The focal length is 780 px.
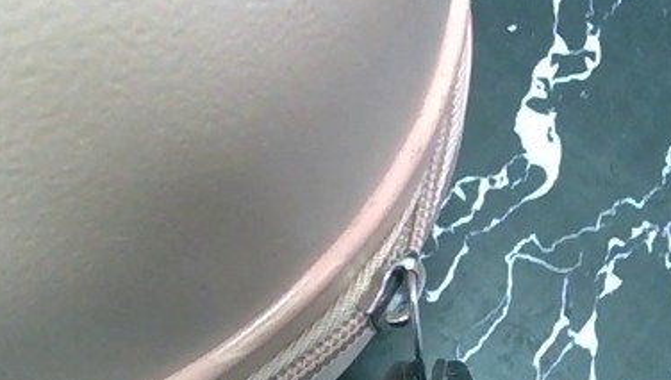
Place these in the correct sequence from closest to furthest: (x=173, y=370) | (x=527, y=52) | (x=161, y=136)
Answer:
1. (x=161, y=136)
2. (x=173, y=370)
3. (x=527, y=52)

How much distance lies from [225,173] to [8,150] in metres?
0.024

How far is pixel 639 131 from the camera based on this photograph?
0.863 feet

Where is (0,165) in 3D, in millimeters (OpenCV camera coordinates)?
(-33, -2, 86)

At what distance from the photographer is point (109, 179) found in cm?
9.2

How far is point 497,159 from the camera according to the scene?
0.857 feet

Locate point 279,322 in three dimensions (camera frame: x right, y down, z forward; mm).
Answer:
(-8, 20, 119)

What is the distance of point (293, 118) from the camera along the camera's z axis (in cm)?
10.3

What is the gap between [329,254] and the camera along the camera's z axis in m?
0.123

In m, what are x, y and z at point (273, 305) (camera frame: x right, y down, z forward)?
(-0.009, 0.018, 0.120)

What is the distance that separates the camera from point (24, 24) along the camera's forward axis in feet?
0.270

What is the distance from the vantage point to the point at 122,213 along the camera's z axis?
0.310ft

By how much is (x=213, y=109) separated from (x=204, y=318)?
3.2 cm

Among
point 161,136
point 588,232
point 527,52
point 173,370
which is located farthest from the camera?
point 527,52

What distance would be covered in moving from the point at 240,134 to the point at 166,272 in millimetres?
20

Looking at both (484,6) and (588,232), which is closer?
(588,232)

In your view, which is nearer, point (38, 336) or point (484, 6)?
point (38, 336)

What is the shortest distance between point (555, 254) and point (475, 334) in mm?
39

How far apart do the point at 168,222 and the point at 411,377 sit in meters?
0.052

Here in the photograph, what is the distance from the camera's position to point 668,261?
245 millimetres

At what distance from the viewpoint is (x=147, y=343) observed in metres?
0.108

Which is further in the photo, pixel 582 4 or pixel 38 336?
pixel 582 4
